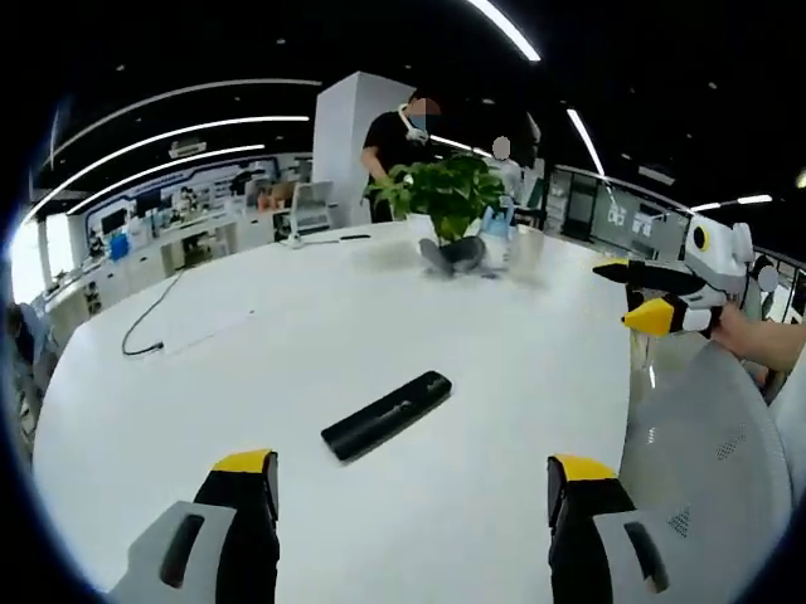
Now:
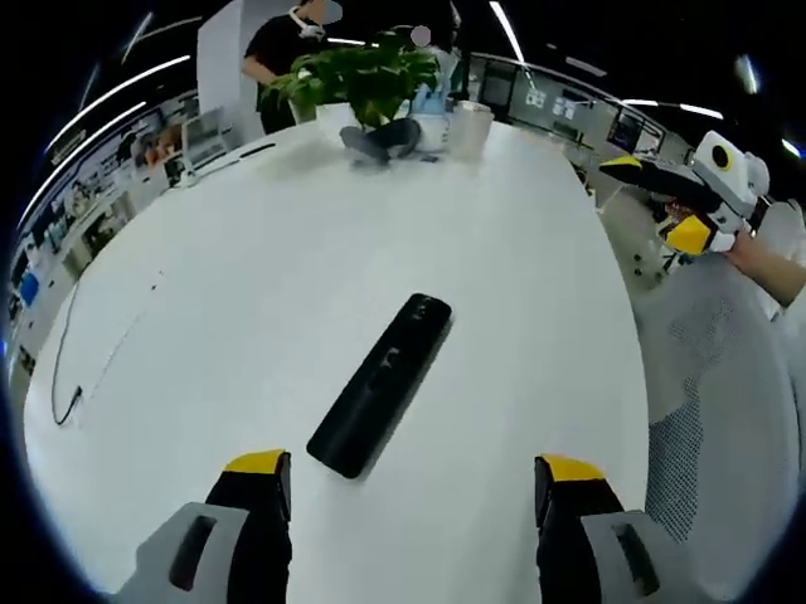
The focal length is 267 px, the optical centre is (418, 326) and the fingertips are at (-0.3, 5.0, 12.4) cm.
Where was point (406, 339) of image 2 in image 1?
[414, 397]
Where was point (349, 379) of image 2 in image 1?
[365, 406]
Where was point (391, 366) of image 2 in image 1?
[400, 411]
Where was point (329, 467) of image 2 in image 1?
[330, 449]
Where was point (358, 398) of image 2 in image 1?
[366, 419]
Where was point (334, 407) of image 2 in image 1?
[349, 417]
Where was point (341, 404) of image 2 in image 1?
[354, 418]
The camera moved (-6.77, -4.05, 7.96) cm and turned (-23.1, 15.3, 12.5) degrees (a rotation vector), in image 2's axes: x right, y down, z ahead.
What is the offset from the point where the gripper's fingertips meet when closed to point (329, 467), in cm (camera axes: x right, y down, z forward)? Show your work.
Same point in image 1: (330, 449)
Lens distortion: significant, but it mostly cancels in the depth
Corrected for the turn = (330, 449) rotated by (23.1, -15.3, -12.5) degrees = (276, 364)
Disparity in y = 364 - 467 = -103 px
Pixels from centre = 364 - 326 = 38 px
Depth = (focal length · move down - pixels from centre · move ahead) / disparity = (267 · (-4.05) - 38 · 7.96) / (-103) = (-1081.35 - 302.48) / (-103) = -1383.83 / (-103) = 13.4 cm
Right of the camera ≈ -5.2 cm
Down from the camera ≈ 8.2 cm
Offset = (right, down, depth) - fingertips = (-5.2, 8.2, 13.4) - (-0.3, 5.0, 12.4) = (-4.9, 3.2, 1.0) cm
Would closing now pinch that exact spot? no
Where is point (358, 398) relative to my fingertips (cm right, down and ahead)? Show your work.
Same point in image 1: (366, 419)
Lens distortion: small
Corrected for the turn = (366, 419) rotated by (23.1, -15.3, -12.5) degrees = (303, 328)
Disparity in y = 328 - 398 = -70 px
Pixels from centre = 328 - 326 = 2 px
Depth = (focal length · move down - pixels from centre · move ahead) / disparity = (267 · (-4.05) - 2 · 7.96) / (-70) = (-1081.35 - 15.92) / (-70) = -1097.27 / (-70) = 15.7 cm
Right of the camera ≈ -3.7 cm
Down from the camera ≈ 4.4 cm
Offset = (right, down, depth) - fingertips = (-3.7, 4.4, 15.7) - (-0.3, 5.0, 12.4) = (-3.4, -0.6, 3.3) cm
Would closing now pinch that exact spot? no
